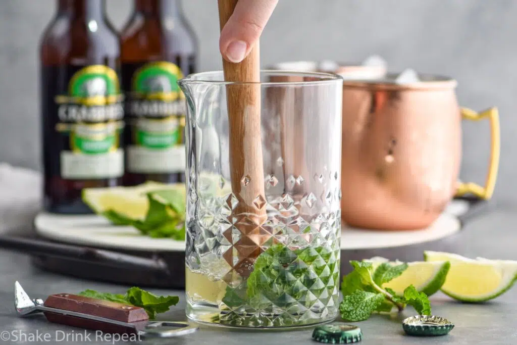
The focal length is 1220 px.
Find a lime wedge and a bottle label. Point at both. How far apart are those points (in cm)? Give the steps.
Lime wedge: pixel (125, 199), depth ≈ 92.9 cm
Bottle label: pixel (90, 125), depth ≈ 96.3 cm
Gap in the image plane ≈ 6.6 cm
Depth gap = 96.3 - 92.9 = 3.4 cm
Distance = sqrt(gap in the image plane^2 + depth gap^2) = sqrt(6.6^2 + 3.4^2) = 7.4 cm
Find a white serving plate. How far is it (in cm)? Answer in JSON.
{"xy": [134, 240], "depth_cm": 84.5}
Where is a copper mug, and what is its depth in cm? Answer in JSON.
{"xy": [406, 152], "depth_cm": 86.6}
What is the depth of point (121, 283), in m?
0.82
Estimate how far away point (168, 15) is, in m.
1.03
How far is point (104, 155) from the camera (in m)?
0.97
